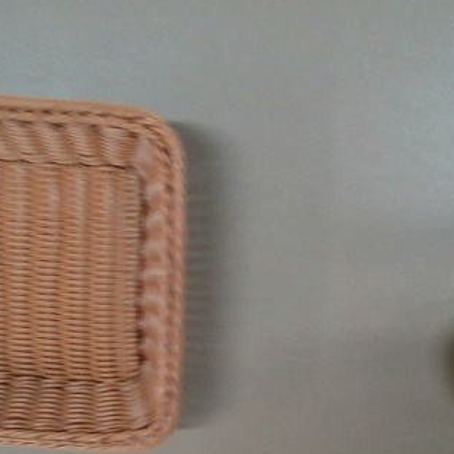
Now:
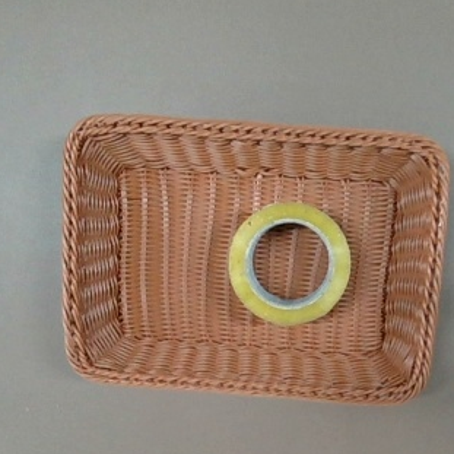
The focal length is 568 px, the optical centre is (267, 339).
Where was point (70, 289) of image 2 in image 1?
out of view
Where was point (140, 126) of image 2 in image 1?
out of view
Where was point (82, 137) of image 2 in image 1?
out of view
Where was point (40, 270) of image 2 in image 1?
out of view
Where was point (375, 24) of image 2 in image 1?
out of view
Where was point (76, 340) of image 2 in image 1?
out of view
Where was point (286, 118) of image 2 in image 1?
out of view
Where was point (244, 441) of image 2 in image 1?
out of view
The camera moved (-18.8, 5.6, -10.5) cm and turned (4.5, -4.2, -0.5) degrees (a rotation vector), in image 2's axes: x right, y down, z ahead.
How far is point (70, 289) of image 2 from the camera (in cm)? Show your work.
Match in image 1: out of view, so can't triangulate
Depth by eye ≈ 52.6 cm
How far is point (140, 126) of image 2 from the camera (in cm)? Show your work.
Match in image 1: out of view, so can't triangulate
Depth by eye ≈ 50.1 cm
